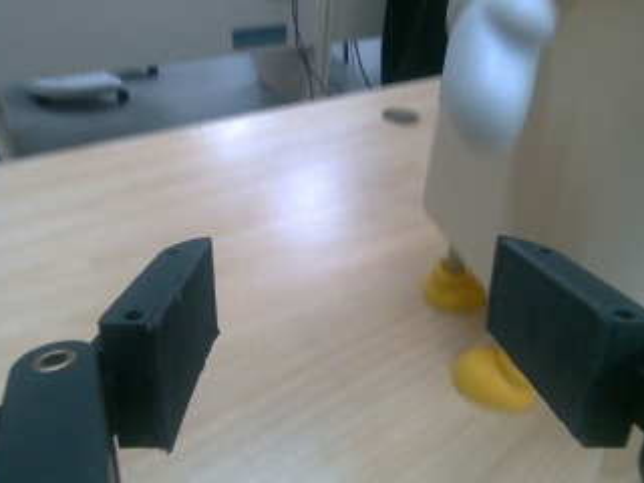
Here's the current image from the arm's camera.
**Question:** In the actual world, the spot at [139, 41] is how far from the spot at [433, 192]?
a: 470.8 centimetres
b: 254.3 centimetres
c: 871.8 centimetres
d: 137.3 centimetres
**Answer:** d

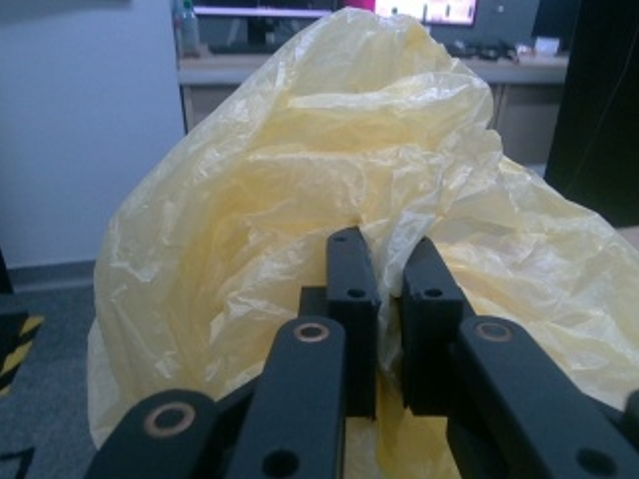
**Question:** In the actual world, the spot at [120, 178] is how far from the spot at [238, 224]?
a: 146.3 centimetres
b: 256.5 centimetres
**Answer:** a

